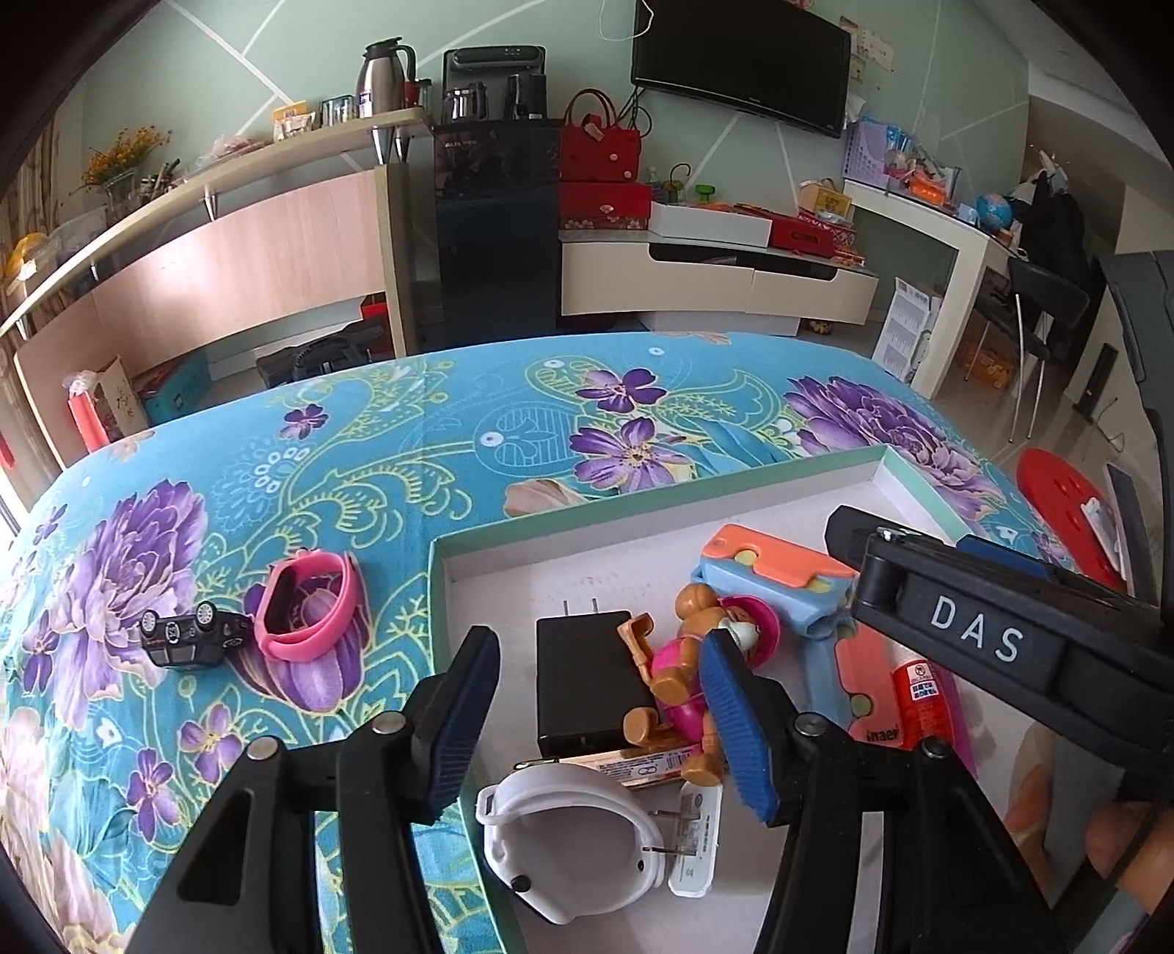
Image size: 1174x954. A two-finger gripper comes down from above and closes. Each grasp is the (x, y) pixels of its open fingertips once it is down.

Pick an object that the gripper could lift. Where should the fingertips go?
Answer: [[251, 599], [367, 640]]

